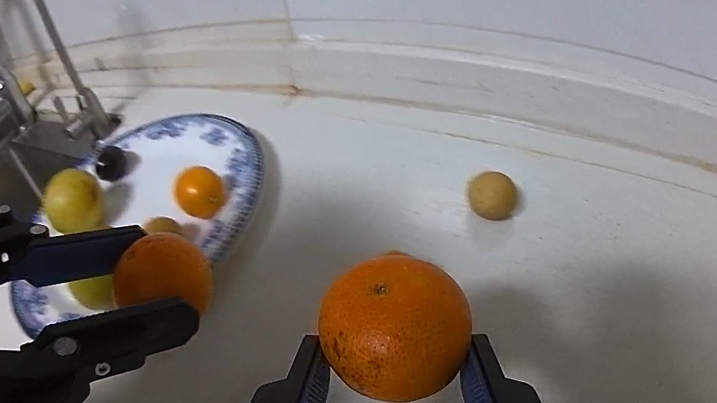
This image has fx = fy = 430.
**Question:** Cropping in from just one edge, from which edge, top or bottom, would the tan round fruit at (494, 195) survive longer than the orange at (393, 318)?
**Answer:** Bottom

**Question:** If the lens is focused on the orange at (393, 318), should I tell the photographer to turn the focus nearer or farther to sharpen the tan round fruit at (494, 195)?
**Answer:** Farther

**Question:** Using a depth slice that isolates whichever of the tan round fruit at (494, 195) and the orange at (393, 318) is nearer, would the slice exclude the orange at (393, 318)?
**Answer:** No

**Question:** Of two statements, 'the tan round fruit at (494, 195) is left of the centre' and 'the tan round fruit at (494, 195) is right of the centre', which is true, the first or the second?
**Answer:** The second

